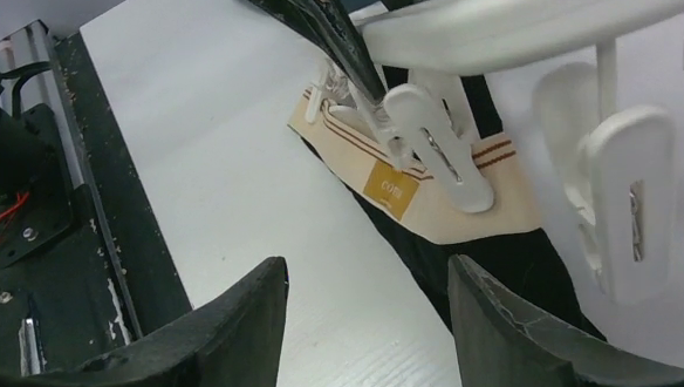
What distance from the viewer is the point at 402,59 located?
13.5 cm

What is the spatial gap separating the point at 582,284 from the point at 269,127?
26.8cm

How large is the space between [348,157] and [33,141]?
299 mm

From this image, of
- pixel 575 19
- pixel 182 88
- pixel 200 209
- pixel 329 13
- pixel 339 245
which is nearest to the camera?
pixel 575 19

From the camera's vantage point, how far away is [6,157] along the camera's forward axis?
0.43 metres

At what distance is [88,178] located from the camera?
46.0cm

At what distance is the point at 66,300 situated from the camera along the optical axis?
37.7 cm

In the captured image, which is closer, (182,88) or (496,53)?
(496,53)

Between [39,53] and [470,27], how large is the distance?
2.183 feet

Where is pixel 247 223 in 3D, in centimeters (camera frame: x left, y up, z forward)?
(6.8, -2.2, 37.3)

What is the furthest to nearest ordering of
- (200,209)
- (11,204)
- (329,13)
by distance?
1. (11,204)
2. (200,209)
3. (329,13)

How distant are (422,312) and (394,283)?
1.04 inches

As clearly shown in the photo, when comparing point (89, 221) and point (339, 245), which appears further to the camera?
point (89, 221)

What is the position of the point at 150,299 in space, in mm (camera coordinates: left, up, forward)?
(134, -75, 362)

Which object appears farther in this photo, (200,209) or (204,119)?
(204,119)

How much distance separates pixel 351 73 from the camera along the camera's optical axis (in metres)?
0.17

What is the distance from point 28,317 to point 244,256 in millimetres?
167

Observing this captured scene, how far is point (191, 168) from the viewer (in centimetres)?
42.7

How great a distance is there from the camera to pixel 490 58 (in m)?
0.10

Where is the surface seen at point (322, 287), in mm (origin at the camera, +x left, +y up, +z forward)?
(12, -60, 322)

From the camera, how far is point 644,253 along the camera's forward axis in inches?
4.39

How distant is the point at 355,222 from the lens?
1.124ft

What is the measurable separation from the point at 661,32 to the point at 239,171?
0.33 m
